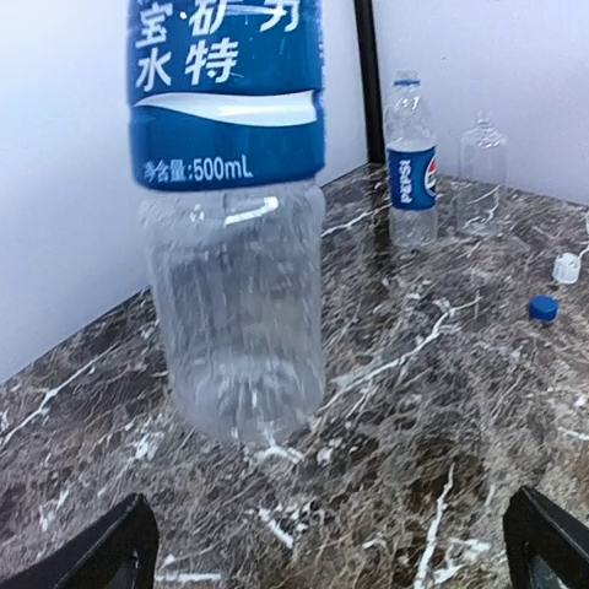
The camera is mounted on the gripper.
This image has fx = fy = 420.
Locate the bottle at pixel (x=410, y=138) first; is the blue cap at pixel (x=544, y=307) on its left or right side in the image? right
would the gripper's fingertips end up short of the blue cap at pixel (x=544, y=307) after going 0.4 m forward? no
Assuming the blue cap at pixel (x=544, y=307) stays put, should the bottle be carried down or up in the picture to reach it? down
